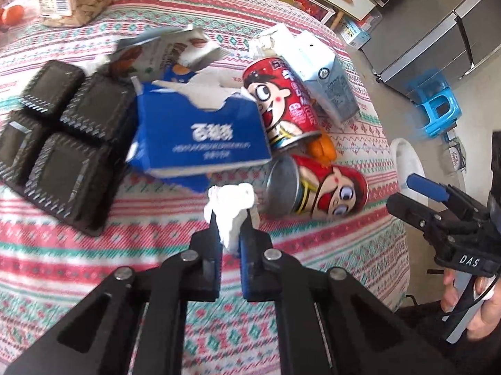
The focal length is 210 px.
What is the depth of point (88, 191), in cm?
10.1
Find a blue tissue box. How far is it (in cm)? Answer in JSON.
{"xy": [200, 136], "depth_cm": 12.4}
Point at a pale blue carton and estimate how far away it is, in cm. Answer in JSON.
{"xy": [330, 81], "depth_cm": 15.0}
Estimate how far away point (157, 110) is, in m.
0.114
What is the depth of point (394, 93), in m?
1.185
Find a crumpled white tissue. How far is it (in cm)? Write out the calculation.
Pixel: (231, 199)
Edges: (228, 184), (235, 255)
Apparent span = sqrt((235 - 228)**2 + (255 - 184)**2) = 71 px
Real span ~ 3.8 cm
Depth = focal length * real span / apparent span = 210 * 3.8 / 71 = 11.2 cm
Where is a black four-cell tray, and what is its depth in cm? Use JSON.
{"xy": [57, 144], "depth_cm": 9.8}
